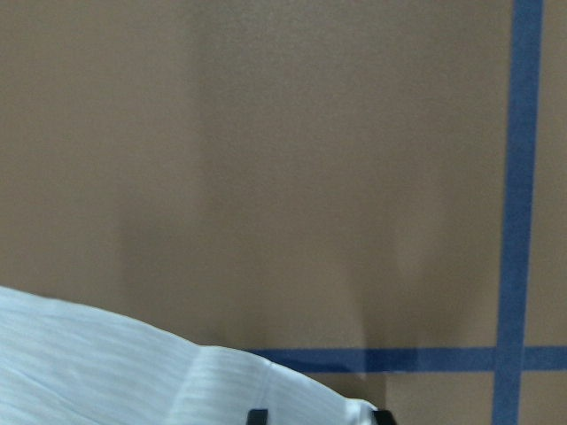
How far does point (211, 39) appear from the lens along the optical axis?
0.14 meters

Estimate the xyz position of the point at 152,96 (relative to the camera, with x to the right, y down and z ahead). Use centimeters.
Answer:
(-4.7, -4.1, 14.7)

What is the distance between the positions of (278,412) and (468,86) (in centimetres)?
13.8

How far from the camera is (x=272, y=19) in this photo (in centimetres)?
14.2

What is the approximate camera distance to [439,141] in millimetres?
145

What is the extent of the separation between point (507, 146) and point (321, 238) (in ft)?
0.24

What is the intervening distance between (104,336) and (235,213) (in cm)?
7.1

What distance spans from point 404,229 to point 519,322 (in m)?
0.06

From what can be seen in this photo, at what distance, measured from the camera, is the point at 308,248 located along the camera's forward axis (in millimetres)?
152

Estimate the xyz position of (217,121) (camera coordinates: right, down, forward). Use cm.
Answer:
(-2.4, -3.2, 14.7)

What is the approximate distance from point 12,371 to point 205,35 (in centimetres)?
15.0

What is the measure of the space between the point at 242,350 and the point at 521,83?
0.14 meters

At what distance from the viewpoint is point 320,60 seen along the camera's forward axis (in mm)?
143

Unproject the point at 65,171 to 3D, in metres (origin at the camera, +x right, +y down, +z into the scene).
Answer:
(-0.081, -0.015, 0.152)

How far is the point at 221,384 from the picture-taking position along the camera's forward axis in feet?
0.52

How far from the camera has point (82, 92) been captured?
0.485 feet

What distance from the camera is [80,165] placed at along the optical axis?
151mm

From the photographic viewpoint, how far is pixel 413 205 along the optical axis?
0.488ft
